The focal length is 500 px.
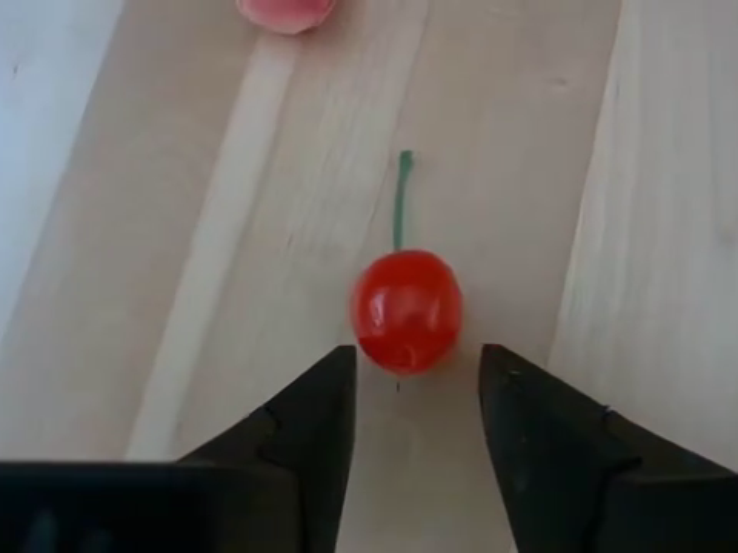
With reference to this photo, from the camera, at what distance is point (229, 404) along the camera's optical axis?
0.120 metres

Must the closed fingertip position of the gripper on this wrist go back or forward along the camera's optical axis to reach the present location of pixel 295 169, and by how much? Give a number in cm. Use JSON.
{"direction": "forward", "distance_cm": 1.9}

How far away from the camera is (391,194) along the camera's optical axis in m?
0.122

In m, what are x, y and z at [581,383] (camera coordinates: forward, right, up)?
(0.106, 0.046, -0.023)

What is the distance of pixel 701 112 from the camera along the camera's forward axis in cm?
11.2

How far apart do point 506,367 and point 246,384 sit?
6.3 centimetres

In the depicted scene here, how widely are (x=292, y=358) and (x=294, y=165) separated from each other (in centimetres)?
4.9

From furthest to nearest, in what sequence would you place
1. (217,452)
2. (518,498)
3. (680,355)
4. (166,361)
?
(166,361), (680,355), (518,498), (217,452)

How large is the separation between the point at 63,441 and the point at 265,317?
0.202 feet

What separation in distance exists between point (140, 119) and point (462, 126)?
9.0cm

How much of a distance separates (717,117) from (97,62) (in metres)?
0.166

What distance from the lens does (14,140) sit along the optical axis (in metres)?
0.148

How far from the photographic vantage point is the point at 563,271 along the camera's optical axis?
11.1 centimetres

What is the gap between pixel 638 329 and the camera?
106 millimetres

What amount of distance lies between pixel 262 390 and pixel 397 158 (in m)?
0.065

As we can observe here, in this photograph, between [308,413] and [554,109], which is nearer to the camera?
[308,413]

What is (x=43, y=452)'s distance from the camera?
0.418 feet

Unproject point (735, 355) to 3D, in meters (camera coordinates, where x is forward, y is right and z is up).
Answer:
(0.101, 0.076, -0.016)

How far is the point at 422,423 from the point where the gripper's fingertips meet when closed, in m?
0.013

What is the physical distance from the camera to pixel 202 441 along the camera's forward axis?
0.120 meters

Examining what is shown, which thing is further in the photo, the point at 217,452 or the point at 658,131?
the point at 658,131

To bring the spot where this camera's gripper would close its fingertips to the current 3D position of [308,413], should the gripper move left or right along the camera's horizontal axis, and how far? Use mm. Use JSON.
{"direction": "left", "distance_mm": 21}

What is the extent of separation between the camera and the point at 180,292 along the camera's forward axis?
0.128 meters

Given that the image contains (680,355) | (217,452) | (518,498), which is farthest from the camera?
(680,355)

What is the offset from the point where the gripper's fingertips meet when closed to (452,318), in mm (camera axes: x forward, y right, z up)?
(-10, 5, 12)

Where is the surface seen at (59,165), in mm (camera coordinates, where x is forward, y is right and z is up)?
(144, -89, 32)

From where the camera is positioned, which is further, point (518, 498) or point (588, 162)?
point (588, 162)
